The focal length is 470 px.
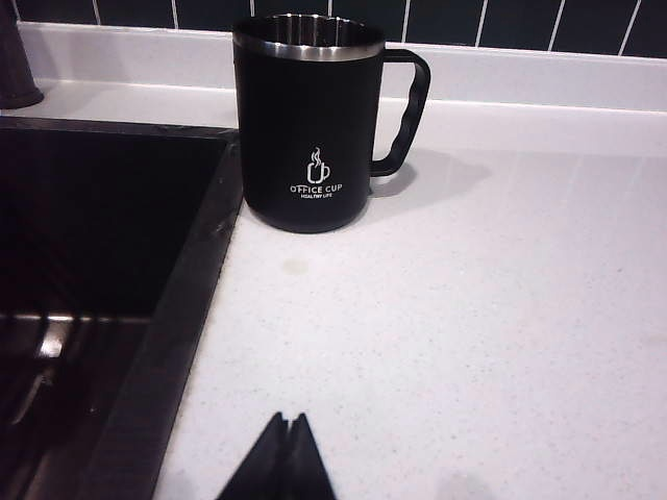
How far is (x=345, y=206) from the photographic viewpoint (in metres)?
0.29

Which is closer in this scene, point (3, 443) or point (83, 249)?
point (3, 443)

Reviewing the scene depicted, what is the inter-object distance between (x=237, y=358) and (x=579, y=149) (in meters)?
0.37

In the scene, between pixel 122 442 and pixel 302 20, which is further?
pixel 302 20

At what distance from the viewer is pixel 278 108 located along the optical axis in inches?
9.96

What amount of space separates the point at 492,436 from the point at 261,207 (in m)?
0.18

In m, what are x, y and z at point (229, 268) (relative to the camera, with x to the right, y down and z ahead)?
(-0.062, 0.011, 0.267)

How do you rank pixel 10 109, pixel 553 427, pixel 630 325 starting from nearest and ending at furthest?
pixel 553 427 → pixel 630 325 → pixel 10 109

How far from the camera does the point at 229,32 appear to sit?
0.49 meters

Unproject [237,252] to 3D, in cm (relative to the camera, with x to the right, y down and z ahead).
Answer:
(-6.0, 0.2, 27.9)

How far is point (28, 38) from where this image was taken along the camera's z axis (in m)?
0.48

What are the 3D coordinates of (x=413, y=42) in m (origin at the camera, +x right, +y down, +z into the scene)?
(0.077, -0.215, 0.496)

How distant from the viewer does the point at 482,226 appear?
0.32 metres

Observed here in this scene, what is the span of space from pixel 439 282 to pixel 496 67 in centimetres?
33.1

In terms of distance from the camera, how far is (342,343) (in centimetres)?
22.6

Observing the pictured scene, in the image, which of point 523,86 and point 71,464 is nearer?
point 71,464

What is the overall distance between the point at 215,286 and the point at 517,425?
6.27 inches

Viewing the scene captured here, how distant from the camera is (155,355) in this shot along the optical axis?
205 millimetres

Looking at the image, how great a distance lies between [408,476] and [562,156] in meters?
0.34

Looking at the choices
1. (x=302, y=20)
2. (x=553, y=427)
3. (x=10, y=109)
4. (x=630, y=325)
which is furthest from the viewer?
(x=10, y=109)

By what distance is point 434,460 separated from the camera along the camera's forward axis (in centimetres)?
18.0

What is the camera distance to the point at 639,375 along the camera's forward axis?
0.22 m

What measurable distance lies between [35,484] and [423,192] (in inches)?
14.48
